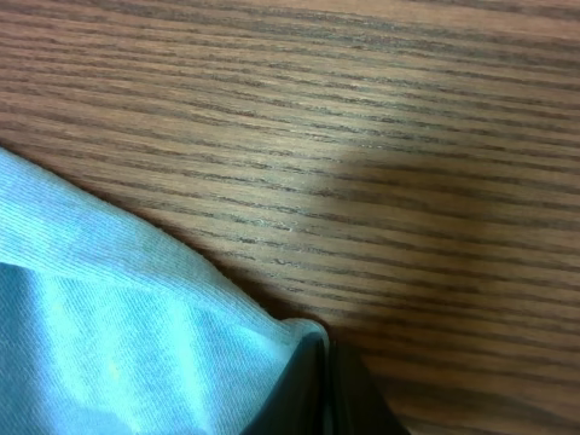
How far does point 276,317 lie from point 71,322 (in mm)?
54

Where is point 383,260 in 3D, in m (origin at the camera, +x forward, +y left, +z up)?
(0.094, -0.023, -0.010)

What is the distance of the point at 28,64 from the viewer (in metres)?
0.109

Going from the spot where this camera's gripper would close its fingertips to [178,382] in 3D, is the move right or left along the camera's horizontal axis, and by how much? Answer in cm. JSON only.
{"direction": "left", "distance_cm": 3.7}

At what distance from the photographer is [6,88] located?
0.362 ft

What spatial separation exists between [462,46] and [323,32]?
0.033 m

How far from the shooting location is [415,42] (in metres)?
0.090

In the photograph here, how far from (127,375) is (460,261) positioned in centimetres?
8.9

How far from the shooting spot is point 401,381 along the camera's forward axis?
0.311 feet

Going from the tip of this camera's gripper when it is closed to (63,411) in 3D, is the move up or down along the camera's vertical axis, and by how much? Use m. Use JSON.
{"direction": "down", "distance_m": 0.018}

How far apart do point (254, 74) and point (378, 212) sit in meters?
0.046

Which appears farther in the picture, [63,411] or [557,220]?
[63,411]

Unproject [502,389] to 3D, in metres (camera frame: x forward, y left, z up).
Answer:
(0.090, -0.051, -0.042)

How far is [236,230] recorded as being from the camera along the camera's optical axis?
10.1 centimetres

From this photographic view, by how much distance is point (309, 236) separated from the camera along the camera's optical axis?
3.82 inches

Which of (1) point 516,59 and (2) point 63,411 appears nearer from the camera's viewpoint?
(1) point 516,59

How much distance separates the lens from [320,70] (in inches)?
3.72

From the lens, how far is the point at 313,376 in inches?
2.85

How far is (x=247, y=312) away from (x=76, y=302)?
47 millimetres

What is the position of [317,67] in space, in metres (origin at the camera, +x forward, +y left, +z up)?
(0.095, -0.007, 0.036)

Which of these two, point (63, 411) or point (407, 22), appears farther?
point (63, 411)

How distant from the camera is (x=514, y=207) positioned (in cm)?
8.8

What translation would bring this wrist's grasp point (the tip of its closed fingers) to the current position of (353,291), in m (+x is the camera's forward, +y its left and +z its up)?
(0.001, -0.007, 0.016)

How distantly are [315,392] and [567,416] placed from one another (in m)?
0.067

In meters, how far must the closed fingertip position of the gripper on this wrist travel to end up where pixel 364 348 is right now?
0.010
